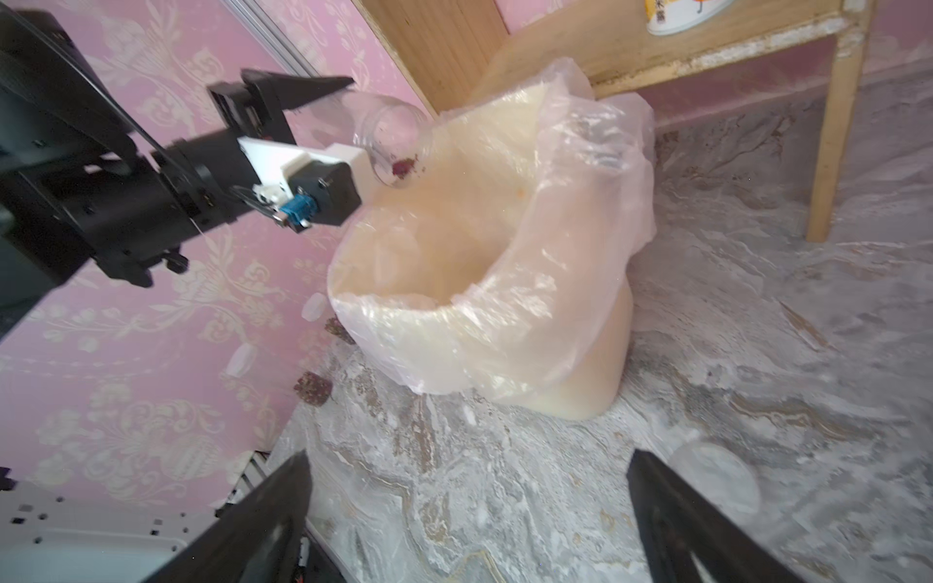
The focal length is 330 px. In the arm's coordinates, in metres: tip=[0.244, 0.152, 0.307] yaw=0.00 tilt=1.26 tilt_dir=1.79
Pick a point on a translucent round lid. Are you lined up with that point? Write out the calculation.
Translucent round lid: at (715, 480)
Spot straight below the gripper: (663, 558)
Error right in the image ≈ 0.059 m
Error up in the image ≈ 0.048 m
Image right, in the arm's axes = (cos(yaw), sin(yaw)) = (cos(0.00), sin(0.00)) = (1.000, 0.000)
Image up, in the arm's axes = (-sin(yaw), cos(yaw)) = (0.000, 1.000)
Move = error right * image right + error up * image up = 0.059 * (1.000, 0.000) + 0.048 * (0.000, 1.000) = (0.059, 0.048) m
Goal = tip + move = (0.244, 0.152) + (0.059, 0.048) = (0.303, 0.200) m
Distance to move = sqrt(0.059^2 + 0.048^2) = 0.076 m
Lined up (within 0.02 m)? 0.076 >= 0.02, so no
